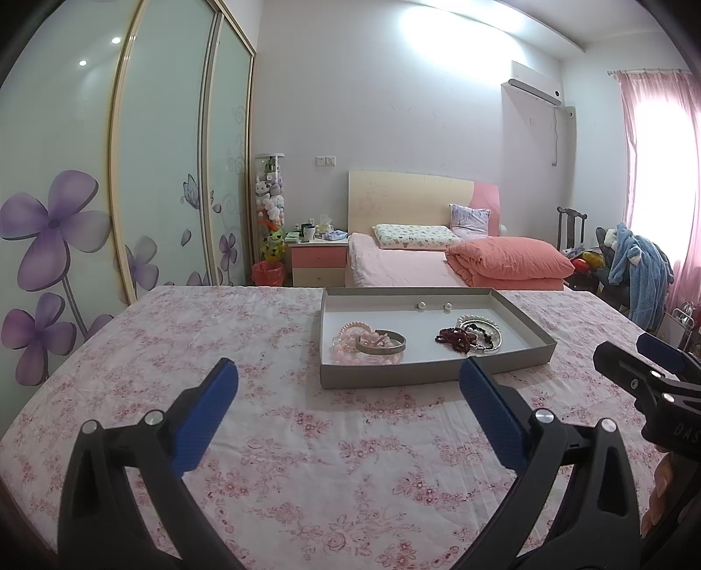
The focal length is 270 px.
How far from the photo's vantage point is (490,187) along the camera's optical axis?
2.20m

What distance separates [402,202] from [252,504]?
7.587ft

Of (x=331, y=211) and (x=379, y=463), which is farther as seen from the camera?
(x=331, y=211)

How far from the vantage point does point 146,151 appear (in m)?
0.77

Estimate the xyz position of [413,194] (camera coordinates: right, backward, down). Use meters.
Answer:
(0.552, -2.196, -0.788)

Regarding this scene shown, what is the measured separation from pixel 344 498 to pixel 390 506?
0.04 m

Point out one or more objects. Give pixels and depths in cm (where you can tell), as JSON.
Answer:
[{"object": "shallow grey tray", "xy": [395, 377], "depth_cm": 27.3}, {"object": "flowered sliding wardrobe", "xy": [87, 197]}, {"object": "pink nightstand", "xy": [316, 261], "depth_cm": 207.7}, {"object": "air conditioner", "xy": [532, 84]}, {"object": "bed", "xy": [406, 262], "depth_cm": 165.6}, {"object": "salmon quilt", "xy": [508, 261], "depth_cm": 120.4}]

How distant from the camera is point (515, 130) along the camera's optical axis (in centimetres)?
204.0

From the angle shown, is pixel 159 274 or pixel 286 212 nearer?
pixel 159 274

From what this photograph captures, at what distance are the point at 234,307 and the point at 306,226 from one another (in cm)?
178.4

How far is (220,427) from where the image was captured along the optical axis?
21.1 centimetres

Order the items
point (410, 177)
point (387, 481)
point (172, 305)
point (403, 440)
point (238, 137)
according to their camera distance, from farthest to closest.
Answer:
point (410, 177) → point (238, 137) → point (172, 305) → point (403, 440) → point (387, 481)

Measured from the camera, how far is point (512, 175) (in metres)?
2.21

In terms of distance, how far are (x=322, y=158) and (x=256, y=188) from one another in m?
0.61

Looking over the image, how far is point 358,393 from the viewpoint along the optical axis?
0.27 meters

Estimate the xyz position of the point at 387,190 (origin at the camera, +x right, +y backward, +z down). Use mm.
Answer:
(322, -2177, -815)

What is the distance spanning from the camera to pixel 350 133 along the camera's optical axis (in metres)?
2.04

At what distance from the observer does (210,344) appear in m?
0.34
